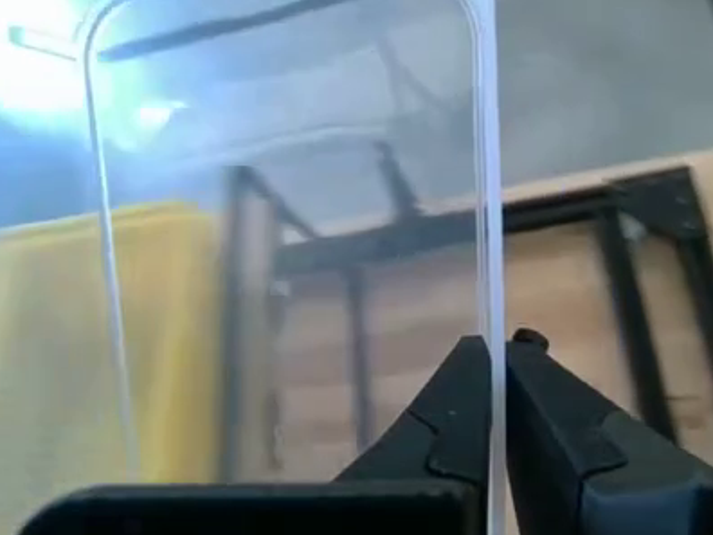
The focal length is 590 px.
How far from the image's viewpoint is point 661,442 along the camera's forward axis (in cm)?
6.3

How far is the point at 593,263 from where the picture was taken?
0.426 meters

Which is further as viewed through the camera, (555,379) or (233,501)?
(555,379)

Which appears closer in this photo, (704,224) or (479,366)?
(479,366)

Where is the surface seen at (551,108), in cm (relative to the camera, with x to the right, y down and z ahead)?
(45.6, -37.0, 131.5)

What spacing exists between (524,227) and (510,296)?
57 millimetres

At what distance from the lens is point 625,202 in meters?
0.429

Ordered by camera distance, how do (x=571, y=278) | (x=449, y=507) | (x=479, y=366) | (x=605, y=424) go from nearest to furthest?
(x=449, y=507)
(x=605, y=424)
(x=479, y=366)
(x=571, y=278)

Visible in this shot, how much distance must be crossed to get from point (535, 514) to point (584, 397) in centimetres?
1.7

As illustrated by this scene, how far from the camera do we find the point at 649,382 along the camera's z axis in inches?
14.77

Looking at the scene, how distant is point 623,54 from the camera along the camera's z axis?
1.312 meters

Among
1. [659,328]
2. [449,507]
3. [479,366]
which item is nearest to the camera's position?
[449,507]

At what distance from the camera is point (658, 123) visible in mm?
1208

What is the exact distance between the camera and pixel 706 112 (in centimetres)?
117.9

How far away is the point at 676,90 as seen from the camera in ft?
4.023

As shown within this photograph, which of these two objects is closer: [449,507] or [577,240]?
[449,507]

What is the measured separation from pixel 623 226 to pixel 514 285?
0.095m

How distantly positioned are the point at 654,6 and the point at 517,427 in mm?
1588

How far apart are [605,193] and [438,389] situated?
40.8 cm

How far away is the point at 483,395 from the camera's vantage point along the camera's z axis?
0.261 ft

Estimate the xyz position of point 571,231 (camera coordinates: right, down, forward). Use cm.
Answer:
(16.9, -2.8, 44.1)

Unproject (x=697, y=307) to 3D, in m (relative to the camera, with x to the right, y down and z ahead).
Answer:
(0.242, 0.029, 0.387)

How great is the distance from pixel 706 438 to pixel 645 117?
3.496ft
